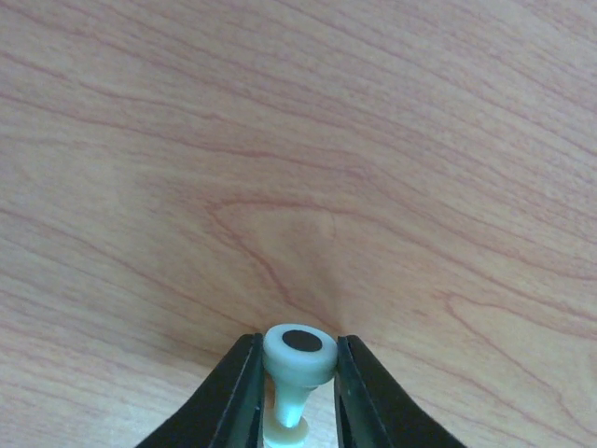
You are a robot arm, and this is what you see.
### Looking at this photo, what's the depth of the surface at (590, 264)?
10.6 centimetres

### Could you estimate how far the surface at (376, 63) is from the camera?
9.1 centimetres

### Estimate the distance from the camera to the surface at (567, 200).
10.2 centimetres

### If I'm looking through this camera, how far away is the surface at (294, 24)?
8.7 centimetres

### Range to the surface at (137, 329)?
9.0 centimetres

